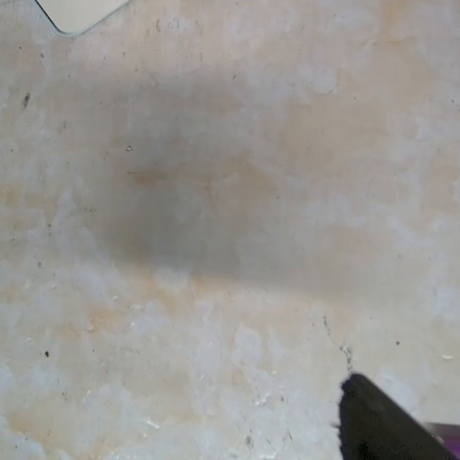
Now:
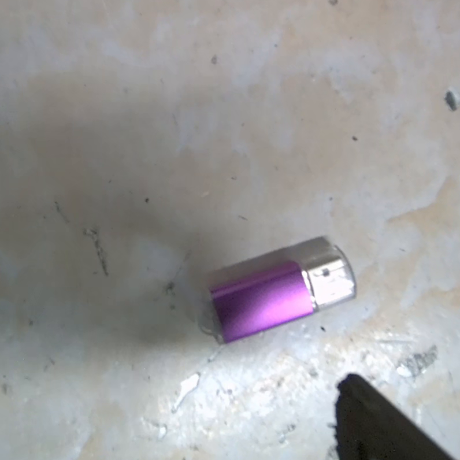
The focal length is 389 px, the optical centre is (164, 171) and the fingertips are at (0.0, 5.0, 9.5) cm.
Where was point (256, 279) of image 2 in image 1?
out of view
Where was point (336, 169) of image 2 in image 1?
out of view
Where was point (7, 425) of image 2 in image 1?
out of view
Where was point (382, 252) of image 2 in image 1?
out of view
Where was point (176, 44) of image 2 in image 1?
[448, 236]
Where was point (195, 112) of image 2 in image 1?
[453, 291]
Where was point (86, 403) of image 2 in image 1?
out of view
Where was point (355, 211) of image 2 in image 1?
out of view
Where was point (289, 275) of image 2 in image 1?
out of view
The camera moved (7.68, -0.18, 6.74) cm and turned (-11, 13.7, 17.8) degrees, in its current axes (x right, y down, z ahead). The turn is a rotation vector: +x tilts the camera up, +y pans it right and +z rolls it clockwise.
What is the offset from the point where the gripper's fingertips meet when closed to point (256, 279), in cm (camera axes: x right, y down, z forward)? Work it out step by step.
Match in image 1: out of view, so can't triangulate
Depth ~ 12.9 cm
Right of the camera ~ 3.1 cm
Down from the camera ~ 3.3 cm
From the fingertips = (right, down, depth) - fingertips = (3.1, 3.3, 12.9) - (0.0, 5.0, 9.5) = (3.1, -1.7, 3.4) cm
Between the fingers? no
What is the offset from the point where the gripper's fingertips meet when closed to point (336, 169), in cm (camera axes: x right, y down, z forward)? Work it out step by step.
Match in image 1: out of view, so can't triangulate
Depth ~ 13.4 cm
Right of the camera = (x - centre x) * depth / focal length = (336 - 164) * 13.4 / 389 = 5.9 cm
Down from the camera = (y - centre y) * depth / focal length = (169 - 171) * 13.4 / 389 = -0.1 cm
From the fingertips = (right, down, depth) - fingertips = (5.9, -0.1, 13.4) - (0.0, 5.0, 9.5) = (5.9, -5.1, 3.9) cm
Between the fingers? no
